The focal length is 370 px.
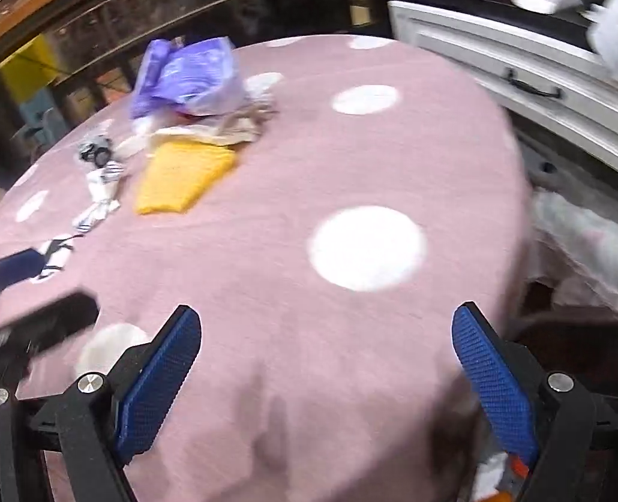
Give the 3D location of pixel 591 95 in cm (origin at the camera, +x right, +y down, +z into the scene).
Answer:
(36.9, -19.2, 34.2)

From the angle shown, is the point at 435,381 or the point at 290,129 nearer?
the point at 435,381

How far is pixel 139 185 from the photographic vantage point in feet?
1.176

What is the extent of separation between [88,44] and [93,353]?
53.12 inches

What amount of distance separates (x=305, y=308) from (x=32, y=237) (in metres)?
0.372

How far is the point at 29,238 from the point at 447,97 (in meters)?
0.504

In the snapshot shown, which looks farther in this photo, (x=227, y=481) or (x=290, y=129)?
(x=290, y=129)

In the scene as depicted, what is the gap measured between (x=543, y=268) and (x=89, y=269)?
0.665 meters

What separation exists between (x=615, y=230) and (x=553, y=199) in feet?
0.456

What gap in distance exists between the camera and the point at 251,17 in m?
1.096

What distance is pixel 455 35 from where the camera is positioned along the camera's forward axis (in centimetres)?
52.9

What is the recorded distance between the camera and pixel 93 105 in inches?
41.10

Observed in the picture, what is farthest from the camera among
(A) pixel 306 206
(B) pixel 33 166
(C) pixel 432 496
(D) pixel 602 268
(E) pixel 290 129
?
(B) pixel 33 166

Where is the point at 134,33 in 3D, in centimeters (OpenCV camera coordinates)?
(-66.1, -77.2, 106.8)

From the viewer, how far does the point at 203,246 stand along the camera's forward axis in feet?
0.865

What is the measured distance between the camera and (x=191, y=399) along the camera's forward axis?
18.3 centimetres

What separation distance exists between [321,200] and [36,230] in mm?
369

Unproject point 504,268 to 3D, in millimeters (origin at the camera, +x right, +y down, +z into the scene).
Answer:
(108, 12, 185)

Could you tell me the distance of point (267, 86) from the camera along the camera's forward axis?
445mm

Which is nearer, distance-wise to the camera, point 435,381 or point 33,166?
point 435,381

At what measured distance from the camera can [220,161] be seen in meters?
0.315

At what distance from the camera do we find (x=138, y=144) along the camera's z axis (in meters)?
0.438

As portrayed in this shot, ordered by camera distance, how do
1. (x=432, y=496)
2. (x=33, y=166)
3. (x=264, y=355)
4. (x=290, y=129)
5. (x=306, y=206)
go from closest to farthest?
(x=432, y=496), (x=264, y=355), (x=306, y=206), (x=290, y=129), (x=33, y=166)
